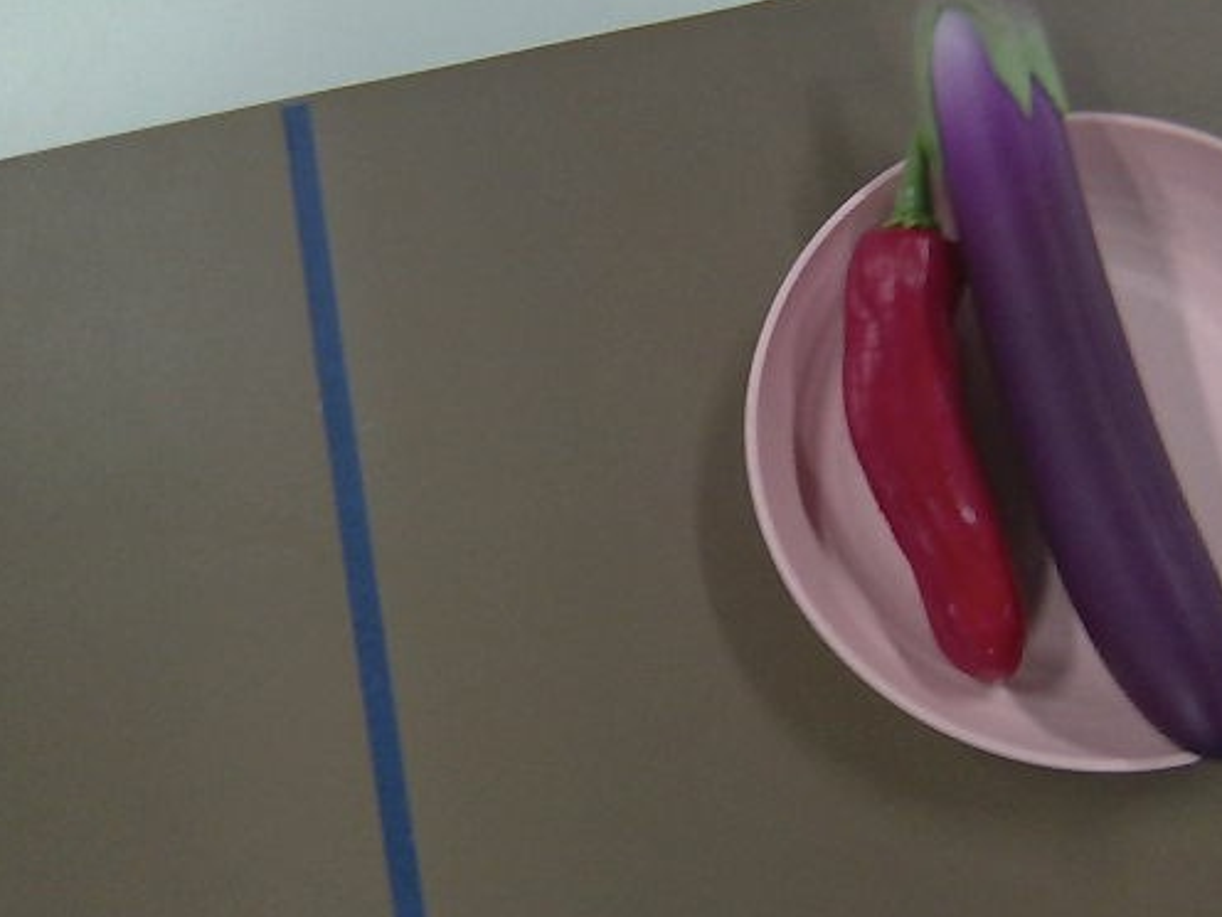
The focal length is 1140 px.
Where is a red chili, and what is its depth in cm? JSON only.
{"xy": [912, 444], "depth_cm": 33.3}
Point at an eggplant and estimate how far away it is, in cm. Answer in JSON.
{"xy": [1122, 533], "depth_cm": 31.9}
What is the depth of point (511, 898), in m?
0.358
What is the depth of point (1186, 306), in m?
0.364
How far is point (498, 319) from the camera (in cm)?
38.5
